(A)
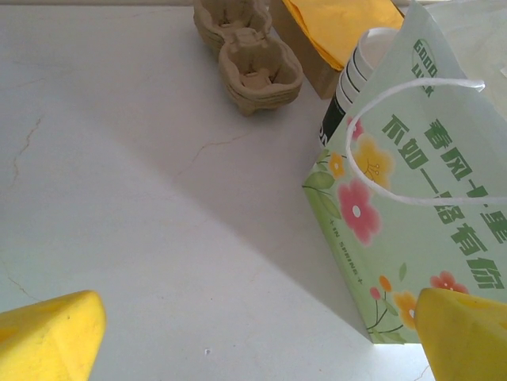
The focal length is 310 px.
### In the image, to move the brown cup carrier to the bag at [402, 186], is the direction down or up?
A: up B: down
B

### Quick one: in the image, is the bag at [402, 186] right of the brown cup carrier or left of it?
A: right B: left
A

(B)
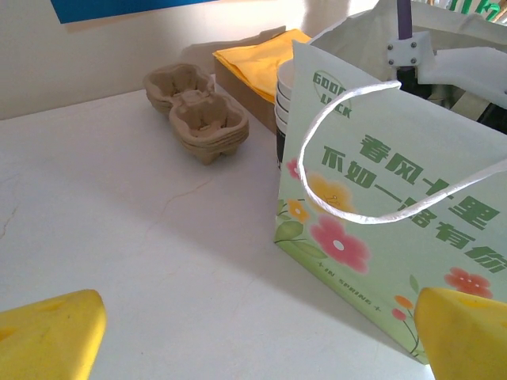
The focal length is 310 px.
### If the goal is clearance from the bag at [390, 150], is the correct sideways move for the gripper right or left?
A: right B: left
B

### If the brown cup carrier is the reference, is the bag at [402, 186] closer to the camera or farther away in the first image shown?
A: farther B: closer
B

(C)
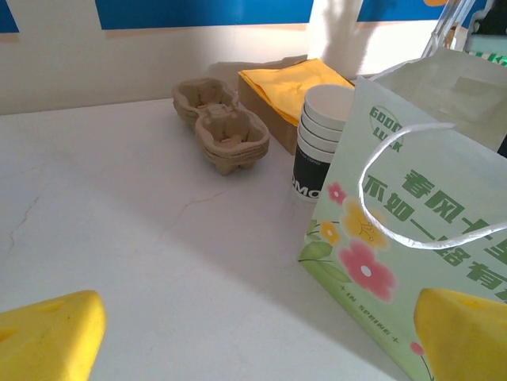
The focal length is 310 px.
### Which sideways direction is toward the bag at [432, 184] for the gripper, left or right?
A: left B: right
B

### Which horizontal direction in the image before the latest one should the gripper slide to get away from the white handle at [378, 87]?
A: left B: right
A

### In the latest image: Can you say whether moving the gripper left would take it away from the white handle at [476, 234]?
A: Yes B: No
A

